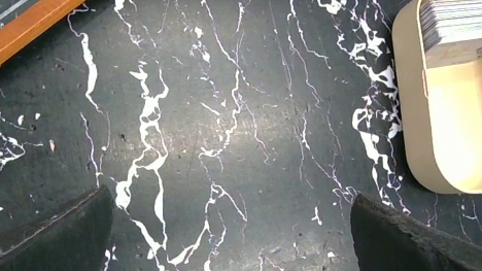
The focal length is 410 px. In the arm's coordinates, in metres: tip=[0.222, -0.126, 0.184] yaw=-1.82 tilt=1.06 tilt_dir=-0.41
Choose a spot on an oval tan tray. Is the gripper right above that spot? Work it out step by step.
Oval tan tray: at (462, 122)
Going straight down, the gripper lands at: (171, 210)
Offset right in the image ~ 0.278 m
Offset up in the image ~ 0.088 m
Image right, in the arm's axes = (cos(yaw), sin(yaw)) = (cos(-1.82), sin(-1.82)) = (-0.247, -0.969)
Image up, in the arm's axes = (-sin(yaw), cos(yaw)) = (0.969, -0.247)
Move = offset right * image right + offset up * image up = 0.278 * (-0.247, -0.969) + 0.088 * (0.969, -0.247) = (0.017, -0.291) m
New position = tip + move = (0.222, -0.126) + (0.017, -0.291) = (0.239, -0.417) m
Length of the move = sqrt(0.017**2 + (-0.291)**2) = 0.291 m
Lined up (within 0.02 m)? 0.291 >= 0.02, so no
